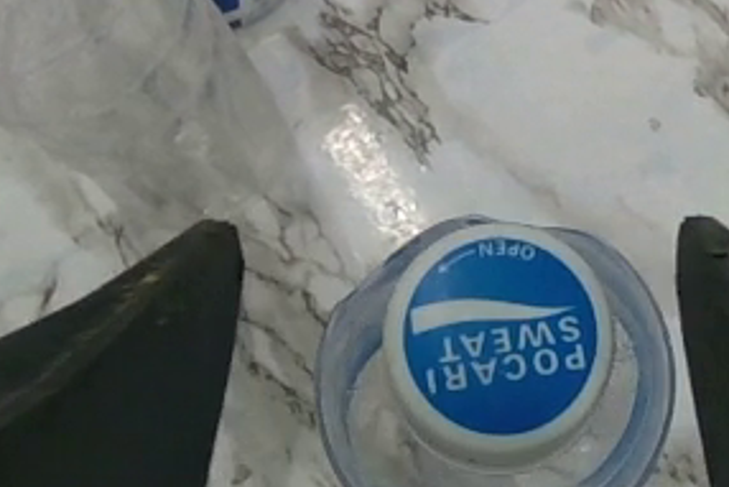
Confirm or deny: the blue-topped cap at [498, 335] is wider than 17 mm. Yes.
Tell me the distance from the camera to the blue-topped cap at [498, 335]. (Unit: mm) Number only. 126
